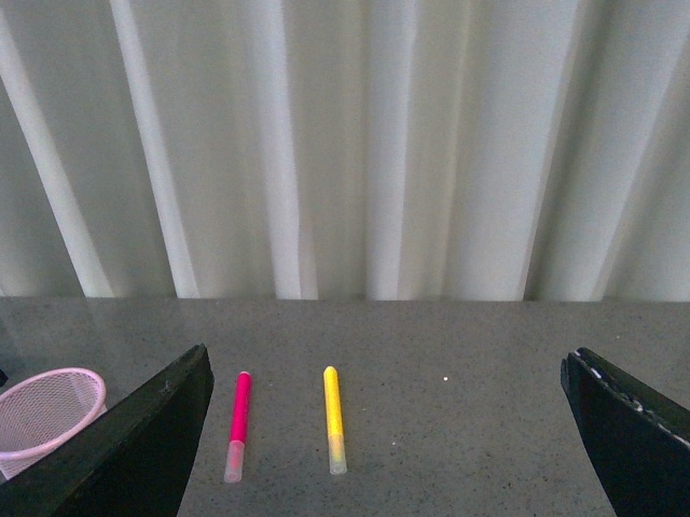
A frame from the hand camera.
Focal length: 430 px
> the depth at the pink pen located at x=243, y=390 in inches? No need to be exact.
18
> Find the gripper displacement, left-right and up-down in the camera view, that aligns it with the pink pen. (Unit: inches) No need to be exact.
5 to the left / 11 down
